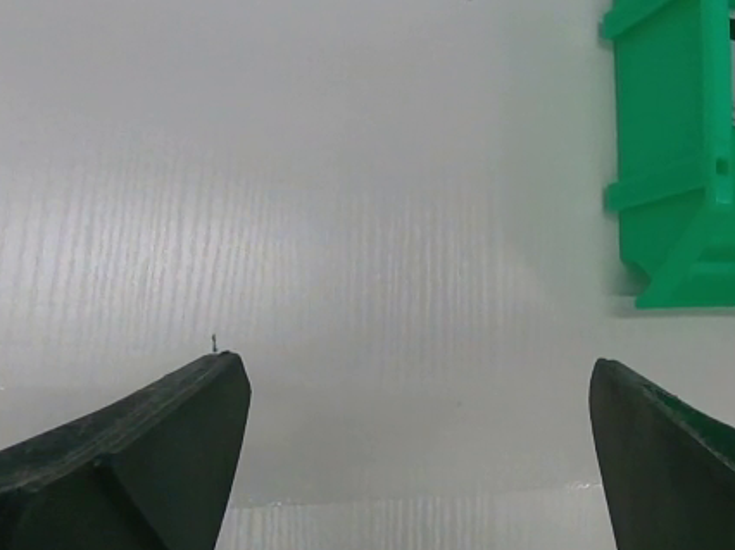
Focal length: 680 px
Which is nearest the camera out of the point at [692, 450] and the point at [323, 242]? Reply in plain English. Of the point at [692, 450] and the point at [323, 242], the shallower in depth is the point at [692, 450].
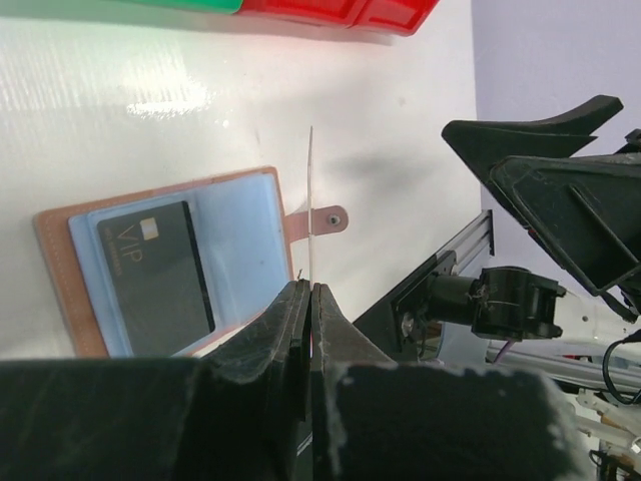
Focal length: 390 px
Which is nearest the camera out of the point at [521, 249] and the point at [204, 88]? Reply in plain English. Of the point at [521, 249] and the point at [204, 88], the shallower in depth is the point at [204, 88].
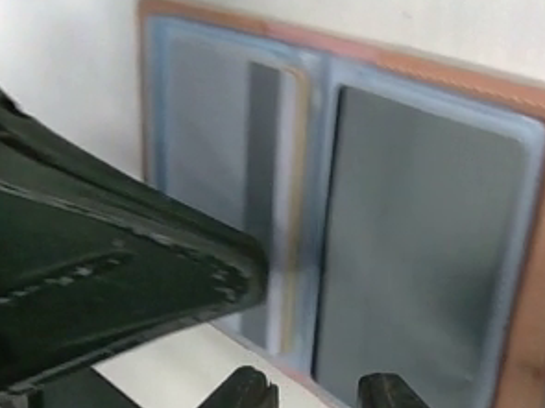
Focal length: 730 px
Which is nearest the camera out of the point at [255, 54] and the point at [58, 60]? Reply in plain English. Of the point at [255, 54] and the point at [58, 60], the shallower in depth is the point at [255, 54].
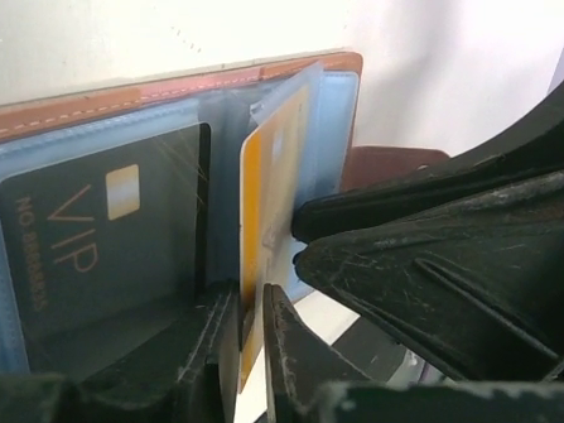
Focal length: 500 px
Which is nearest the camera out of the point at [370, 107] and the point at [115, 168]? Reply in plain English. Of the point at [370, 107] and the point at [115, 168], the shallower in depth is the point at [115, 168].
